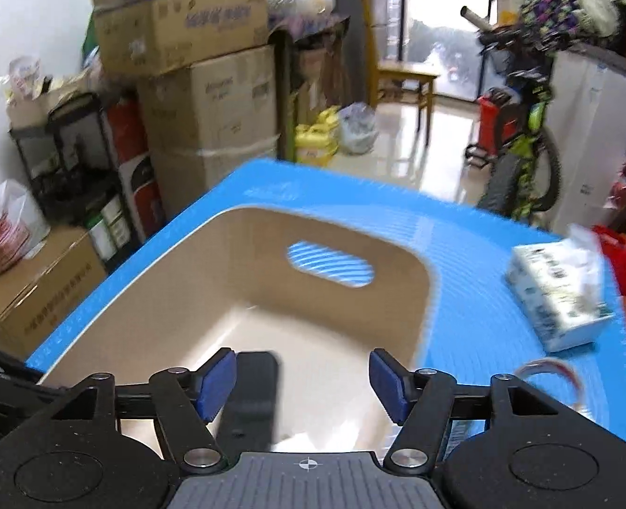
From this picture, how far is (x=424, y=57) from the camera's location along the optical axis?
260.6 centimetres

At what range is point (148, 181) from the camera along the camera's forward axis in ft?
3.62

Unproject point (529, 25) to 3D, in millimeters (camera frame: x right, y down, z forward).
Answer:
(1130, -1220, 1286)

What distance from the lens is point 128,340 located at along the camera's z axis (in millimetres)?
242

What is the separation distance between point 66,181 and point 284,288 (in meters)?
0.97

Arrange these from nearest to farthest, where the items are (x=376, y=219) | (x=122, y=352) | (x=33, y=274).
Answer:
(x=122, y=352)
(x=376, y=219)
(x=33, y=274)

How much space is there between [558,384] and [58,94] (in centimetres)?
116.8

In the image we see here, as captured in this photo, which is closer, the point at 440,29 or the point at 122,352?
the point at 122,352

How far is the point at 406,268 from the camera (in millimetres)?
277

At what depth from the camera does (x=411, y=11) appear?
236.1 centimetres

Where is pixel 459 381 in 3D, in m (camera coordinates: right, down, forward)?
(0.143, 0.121, 0.303)

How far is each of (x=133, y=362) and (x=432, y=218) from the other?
17.40 inches

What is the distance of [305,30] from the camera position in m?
1.08

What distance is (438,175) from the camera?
169.0 centimetres

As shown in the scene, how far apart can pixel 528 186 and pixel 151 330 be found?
85.7 centimetres

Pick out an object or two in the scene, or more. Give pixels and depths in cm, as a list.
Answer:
- bicycle [525, 141]: 80.0 cm
- bin [168, 284]: 27.5 cm
- mat [465, 245]: 46.5 cm
- tissue pack [556, 294]: 31.8 cm
- remote [253, 402]: 26.5 cm

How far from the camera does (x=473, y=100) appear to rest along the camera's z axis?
2.66 m
